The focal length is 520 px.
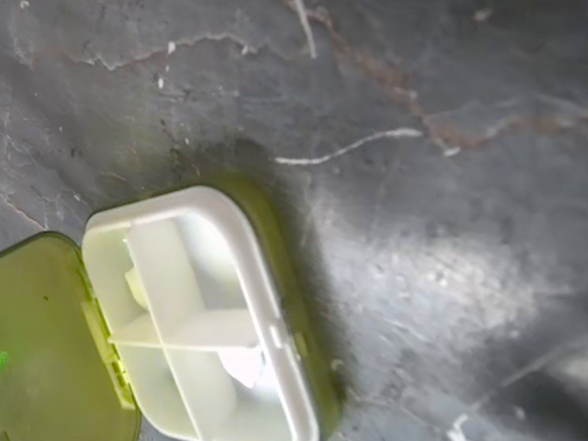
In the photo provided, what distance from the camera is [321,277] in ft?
0.409

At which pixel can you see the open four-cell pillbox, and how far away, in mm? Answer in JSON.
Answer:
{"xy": [201, 322], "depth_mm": 130}

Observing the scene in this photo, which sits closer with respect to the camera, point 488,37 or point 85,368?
point 488,37

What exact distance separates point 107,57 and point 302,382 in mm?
95

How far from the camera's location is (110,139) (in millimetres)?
150

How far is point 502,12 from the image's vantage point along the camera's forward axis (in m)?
0.087

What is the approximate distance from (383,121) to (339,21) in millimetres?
20

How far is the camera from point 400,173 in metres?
0.105

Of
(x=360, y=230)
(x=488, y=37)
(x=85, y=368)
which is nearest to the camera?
(x=488, y=37)

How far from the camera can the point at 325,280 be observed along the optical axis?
125 mm

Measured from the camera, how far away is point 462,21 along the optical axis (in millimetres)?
90

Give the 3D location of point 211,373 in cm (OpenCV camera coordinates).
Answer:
(-2.2, 3.7, 13.4)

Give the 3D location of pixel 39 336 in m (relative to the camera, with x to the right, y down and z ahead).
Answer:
(-0.071, 0.030, 0.137)

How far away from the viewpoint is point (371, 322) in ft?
0.398

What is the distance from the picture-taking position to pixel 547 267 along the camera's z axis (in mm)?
97

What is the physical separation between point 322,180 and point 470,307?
0.122ft

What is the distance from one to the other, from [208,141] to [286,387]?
5.8cm

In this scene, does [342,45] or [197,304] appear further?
[197,304]
